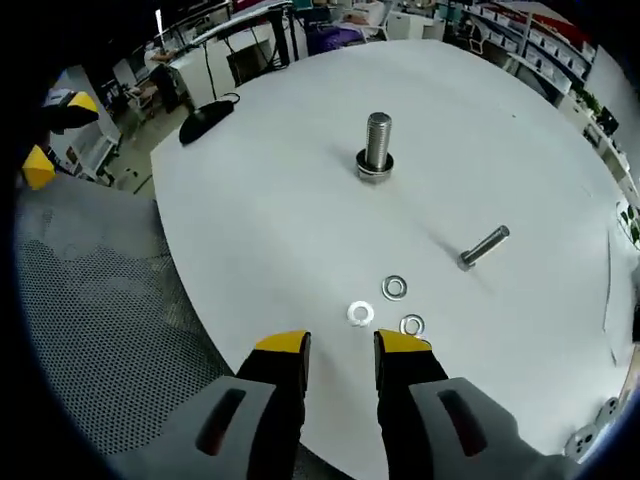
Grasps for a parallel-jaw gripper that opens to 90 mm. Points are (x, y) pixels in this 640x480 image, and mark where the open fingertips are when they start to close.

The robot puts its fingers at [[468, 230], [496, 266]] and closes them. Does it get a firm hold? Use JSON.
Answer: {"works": true}

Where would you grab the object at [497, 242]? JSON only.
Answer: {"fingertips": [[471, 244], [494, 252]]}

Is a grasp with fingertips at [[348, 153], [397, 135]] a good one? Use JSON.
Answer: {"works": true}

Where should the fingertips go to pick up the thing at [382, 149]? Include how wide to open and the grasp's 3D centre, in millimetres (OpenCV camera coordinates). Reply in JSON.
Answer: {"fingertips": [[347, 142], [407, 150]], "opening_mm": 52, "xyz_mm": [37, -80, 166]}

